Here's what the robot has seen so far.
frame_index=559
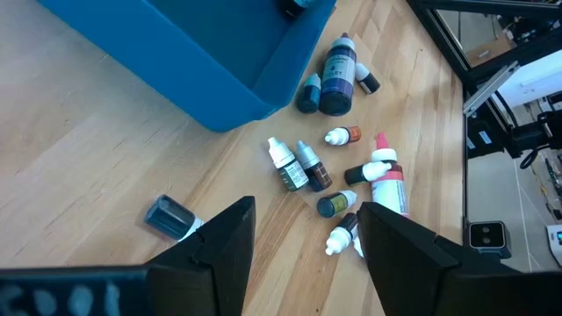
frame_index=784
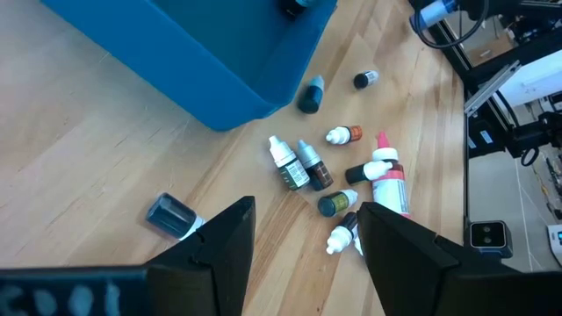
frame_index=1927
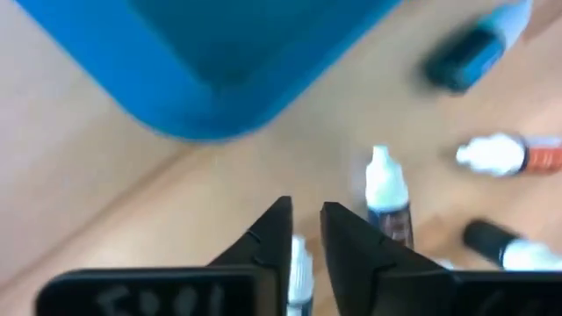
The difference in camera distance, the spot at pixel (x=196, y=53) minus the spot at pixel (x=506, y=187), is -1.7 inches.
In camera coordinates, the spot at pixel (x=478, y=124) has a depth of 5.7 inches.
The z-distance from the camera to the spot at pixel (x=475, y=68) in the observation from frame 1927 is 4.6 inches.
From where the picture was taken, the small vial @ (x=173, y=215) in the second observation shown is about 6.7 inches away.
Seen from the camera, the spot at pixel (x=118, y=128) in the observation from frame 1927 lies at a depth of 4.5 inches.
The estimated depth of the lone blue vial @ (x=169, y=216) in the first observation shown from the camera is 6.6 inches.
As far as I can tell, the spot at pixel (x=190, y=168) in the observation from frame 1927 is 4.8 inches from the camera.
